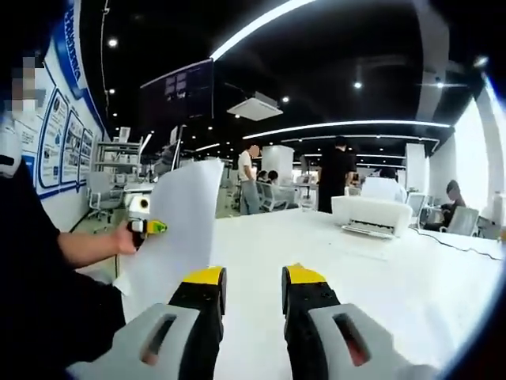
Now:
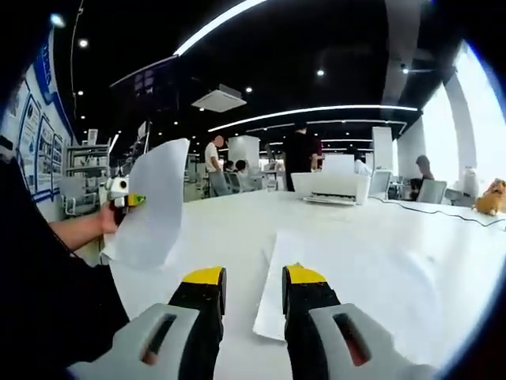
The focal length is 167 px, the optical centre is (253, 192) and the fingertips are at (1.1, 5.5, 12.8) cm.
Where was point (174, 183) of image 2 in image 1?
[202, 210]
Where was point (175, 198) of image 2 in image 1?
[201, 227]
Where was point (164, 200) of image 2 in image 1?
[189, 228]
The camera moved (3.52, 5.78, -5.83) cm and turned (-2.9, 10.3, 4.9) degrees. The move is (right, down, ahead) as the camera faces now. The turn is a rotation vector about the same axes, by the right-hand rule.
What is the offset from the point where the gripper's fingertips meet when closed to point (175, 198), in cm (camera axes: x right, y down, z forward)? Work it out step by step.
Match in image 1: (201, 227)
Lens distortion: too large to triangulate
Estimated depth ≈ 29.1 cm
Right of the camera ≈ -14.8 cm
Down from the camera ≈ 1.1 cm
Offset = (right, down, depth) - fingertips = (-14.8, 1.1, 29.1) - (1.1, 5.5, 12.8) = (-15.9, -4.4, 16.3) cm
Between the fingers? no
